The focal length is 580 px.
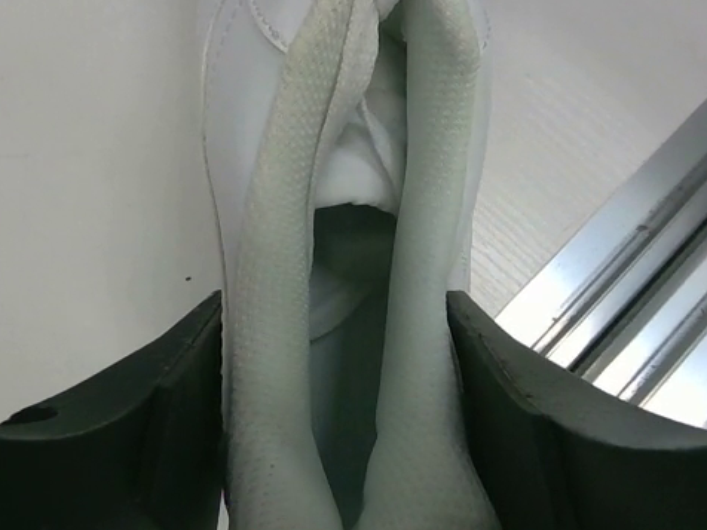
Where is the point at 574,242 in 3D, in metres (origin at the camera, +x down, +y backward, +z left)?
(-0.009, -0.233, -0.088)

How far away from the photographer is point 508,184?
0.771 ft

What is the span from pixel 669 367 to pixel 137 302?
20.3 cm

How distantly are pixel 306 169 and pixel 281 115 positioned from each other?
0.037 feet

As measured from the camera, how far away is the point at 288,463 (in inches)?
3.89

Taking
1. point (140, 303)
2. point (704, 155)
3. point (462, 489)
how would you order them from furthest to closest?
point (704, 155) > point (140, 303) > point (462, 489)

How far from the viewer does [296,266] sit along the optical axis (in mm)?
107

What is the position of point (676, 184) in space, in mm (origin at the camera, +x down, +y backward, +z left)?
(-33, -241, -133)

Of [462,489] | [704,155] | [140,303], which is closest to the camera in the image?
[462,489]

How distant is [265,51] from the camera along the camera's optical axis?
0.111m

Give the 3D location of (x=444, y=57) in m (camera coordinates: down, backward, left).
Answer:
(-0.043, -0.117, -0.019)

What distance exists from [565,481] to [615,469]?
1.4 cm

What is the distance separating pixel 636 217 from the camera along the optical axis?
9.30 inches

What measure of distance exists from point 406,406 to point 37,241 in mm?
176

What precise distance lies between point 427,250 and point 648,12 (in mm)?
211

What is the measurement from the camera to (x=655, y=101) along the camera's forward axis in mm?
247

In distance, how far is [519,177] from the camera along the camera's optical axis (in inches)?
9.29

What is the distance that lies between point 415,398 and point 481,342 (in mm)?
16

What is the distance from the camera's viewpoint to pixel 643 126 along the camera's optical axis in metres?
0.244

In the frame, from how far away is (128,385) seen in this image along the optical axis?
87mm

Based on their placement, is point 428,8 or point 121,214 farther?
point 121,214

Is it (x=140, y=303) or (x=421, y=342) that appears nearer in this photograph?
(x=421, y=342)
